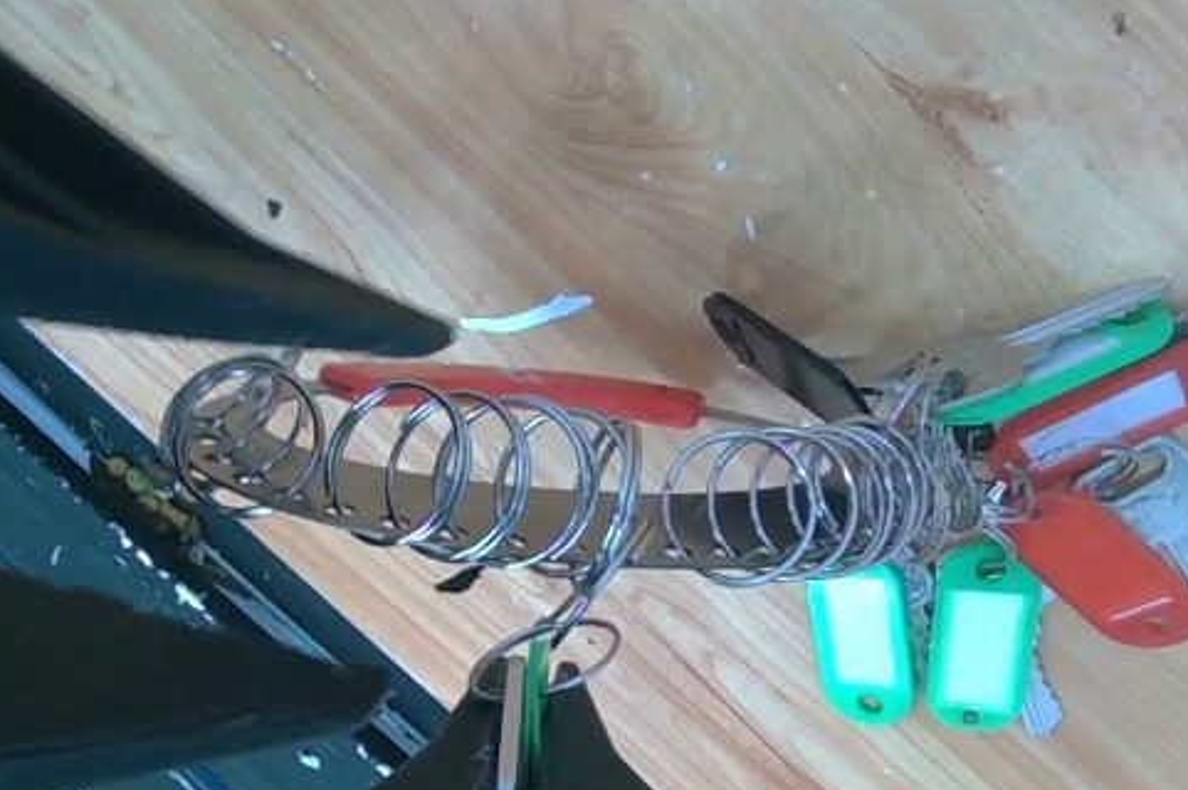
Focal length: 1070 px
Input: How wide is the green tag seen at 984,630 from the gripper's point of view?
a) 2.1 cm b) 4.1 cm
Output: a
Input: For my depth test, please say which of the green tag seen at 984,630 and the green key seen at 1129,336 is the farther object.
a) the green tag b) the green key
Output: a
